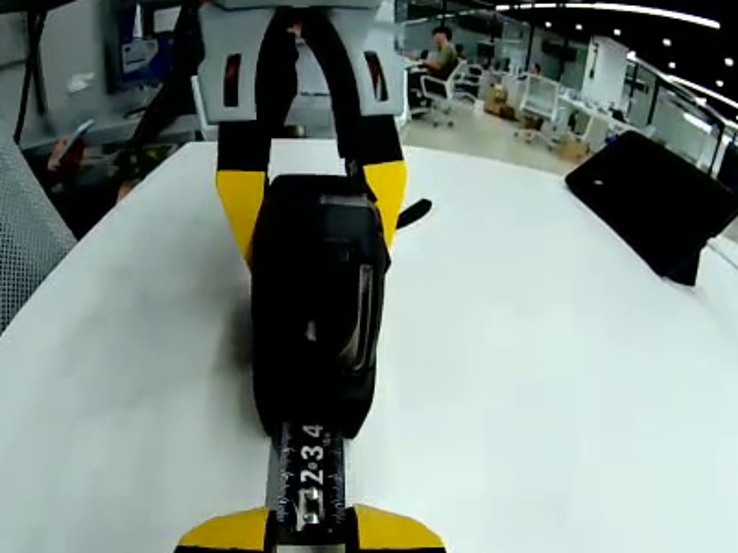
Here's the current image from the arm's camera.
Operator: Let me know the depth of the blade at column 310, row 487. Answer in a sentence.
Robot: The range from the camera to the blade at column 310, row 487 is 117 mm.
Operator: Let me know the depth of point column 39, row 93. Answer in a sentence.
Robot: The range from the camera to point column 39, row 93 is 1384 mm.
Operator: Let me know the depth of point column 48, row 275. Answer in a sentence.
Robot: The range from the camera to point column 48, row 275 is 221 mm.
Operator: Let me know the depth of point column 375, row 48. Answer in a sentence.
Robot: The range from the camera to point column 375, row 48 is 158 mm.
